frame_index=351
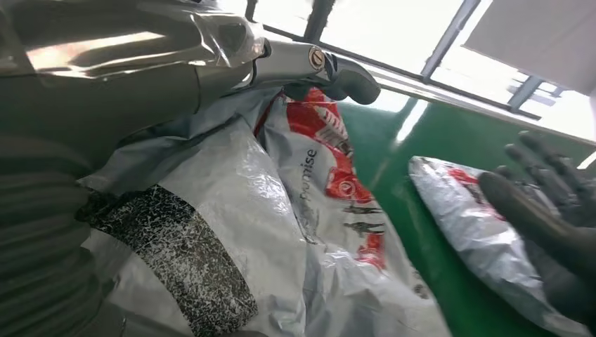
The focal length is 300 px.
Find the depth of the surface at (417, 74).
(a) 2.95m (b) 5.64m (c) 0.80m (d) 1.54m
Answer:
(a)
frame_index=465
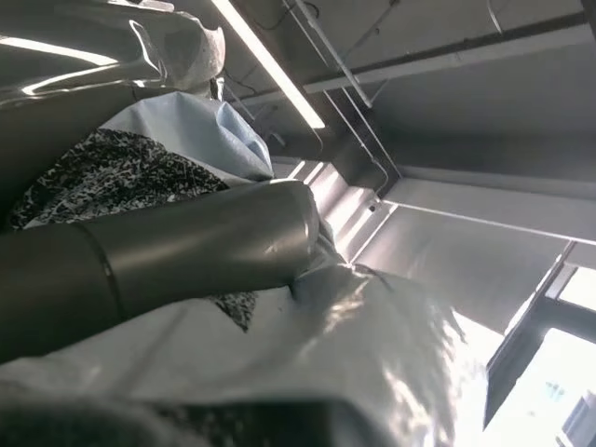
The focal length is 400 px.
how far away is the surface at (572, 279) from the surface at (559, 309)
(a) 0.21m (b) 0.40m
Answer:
(a)
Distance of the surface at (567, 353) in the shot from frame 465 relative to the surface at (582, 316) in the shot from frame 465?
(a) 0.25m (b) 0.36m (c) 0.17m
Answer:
(a)
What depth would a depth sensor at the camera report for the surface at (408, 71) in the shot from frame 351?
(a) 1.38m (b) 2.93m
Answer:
(b)
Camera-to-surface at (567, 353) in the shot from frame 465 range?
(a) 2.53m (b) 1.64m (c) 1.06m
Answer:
(a)
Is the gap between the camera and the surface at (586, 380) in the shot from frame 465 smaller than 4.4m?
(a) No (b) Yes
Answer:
(b)
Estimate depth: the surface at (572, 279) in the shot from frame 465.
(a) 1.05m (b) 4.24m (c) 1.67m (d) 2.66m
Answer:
(d)
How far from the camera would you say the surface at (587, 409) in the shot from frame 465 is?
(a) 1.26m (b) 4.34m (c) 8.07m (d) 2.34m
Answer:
(d)
